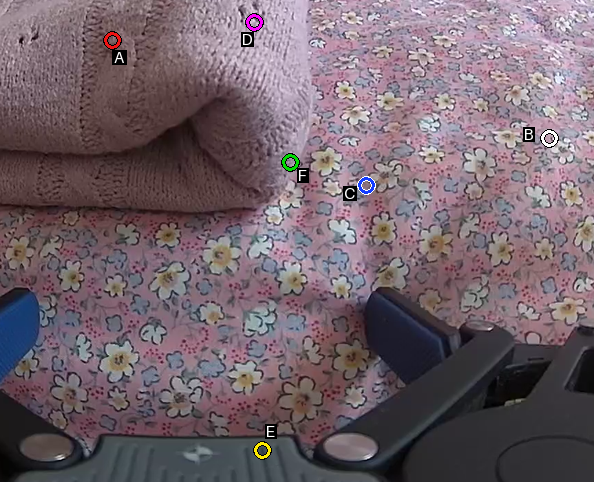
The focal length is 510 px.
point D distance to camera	136 mm
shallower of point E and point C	point E
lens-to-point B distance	174 mm
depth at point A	140 mm
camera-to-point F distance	158 mm
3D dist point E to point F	109 mm
